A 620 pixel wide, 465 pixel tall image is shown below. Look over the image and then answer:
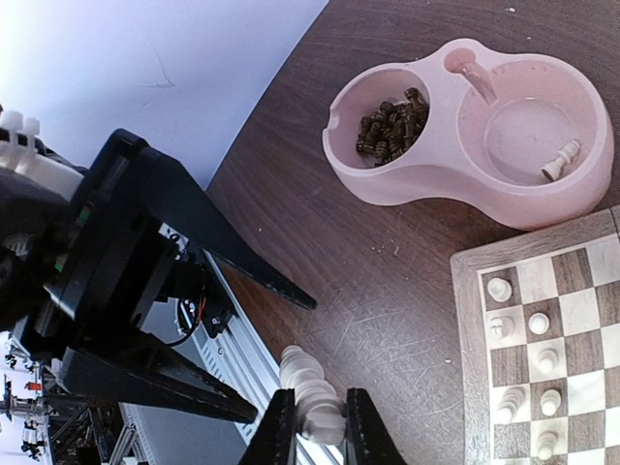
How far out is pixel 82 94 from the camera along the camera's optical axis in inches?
17.14

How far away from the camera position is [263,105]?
0.556 meters

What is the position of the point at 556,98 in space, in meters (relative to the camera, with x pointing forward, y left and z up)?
(0.225, -0.219, 0.119)

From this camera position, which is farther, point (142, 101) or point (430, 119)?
point (142, 101)

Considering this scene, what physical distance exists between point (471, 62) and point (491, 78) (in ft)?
0.096

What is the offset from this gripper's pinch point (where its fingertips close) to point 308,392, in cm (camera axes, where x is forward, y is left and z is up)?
(0.0, 0.4, 0.5)

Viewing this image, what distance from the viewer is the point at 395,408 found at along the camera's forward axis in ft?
0.909

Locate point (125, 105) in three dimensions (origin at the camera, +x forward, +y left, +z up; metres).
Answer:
(0.491, 0.337, 0.222)

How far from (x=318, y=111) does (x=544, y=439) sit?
46.4 cm

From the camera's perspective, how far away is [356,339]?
326mm

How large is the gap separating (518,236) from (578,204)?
5.8cm

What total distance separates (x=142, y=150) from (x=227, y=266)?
0.405m

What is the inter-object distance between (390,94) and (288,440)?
35.8 centimetres

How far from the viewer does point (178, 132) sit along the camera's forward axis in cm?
57.6

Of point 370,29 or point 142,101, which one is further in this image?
point 142,101

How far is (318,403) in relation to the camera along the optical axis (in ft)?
0.282

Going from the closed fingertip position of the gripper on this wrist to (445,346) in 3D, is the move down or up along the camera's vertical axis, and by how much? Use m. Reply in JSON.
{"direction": "down", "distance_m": 0.049}

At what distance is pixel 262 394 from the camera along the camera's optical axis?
0.387m

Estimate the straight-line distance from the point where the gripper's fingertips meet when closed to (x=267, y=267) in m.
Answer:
0.052

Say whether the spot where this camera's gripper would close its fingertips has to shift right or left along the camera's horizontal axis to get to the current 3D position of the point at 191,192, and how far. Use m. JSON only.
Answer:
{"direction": "left", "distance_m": 0.045}

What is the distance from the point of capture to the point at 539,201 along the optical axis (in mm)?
204

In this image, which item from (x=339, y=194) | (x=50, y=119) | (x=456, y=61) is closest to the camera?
(x=456, y=61)

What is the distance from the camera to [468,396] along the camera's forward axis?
0.717ft

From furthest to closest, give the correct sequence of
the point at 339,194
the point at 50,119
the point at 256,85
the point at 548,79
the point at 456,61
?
the point at 256,85
the point at 50,119
the point at 339,194
the point at 456,61
the point at 548,79

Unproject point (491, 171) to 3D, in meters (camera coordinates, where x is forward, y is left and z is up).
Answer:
(0.247, -0.149, 0.049)

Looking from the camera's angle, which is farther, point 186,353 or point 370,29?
point 186,353

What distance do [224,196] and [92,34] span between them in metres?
0.374
